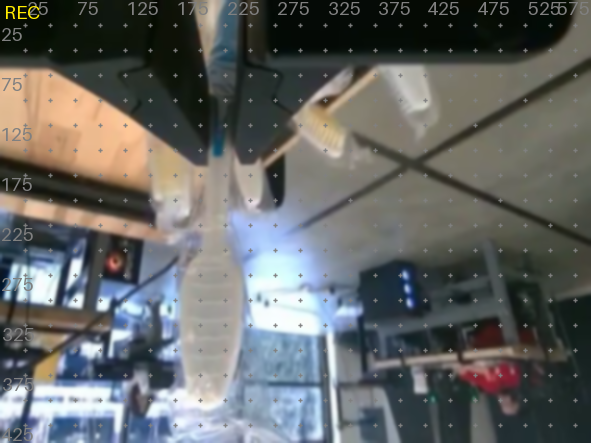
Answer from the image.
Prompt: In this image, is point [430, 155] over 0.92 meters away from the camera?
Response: yes

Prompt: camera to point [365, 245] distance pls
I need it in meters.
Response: 3.19

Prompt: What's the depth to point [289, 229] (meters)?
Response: 2.85

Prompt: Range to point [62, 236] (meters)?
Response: 2.22

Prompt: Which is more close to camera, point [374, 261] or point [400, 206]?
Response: point [400, 206]

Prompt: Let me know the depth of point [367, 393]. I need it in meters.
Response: 4.20

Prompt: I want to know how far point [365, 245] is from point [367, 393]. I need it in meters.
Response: 1.89

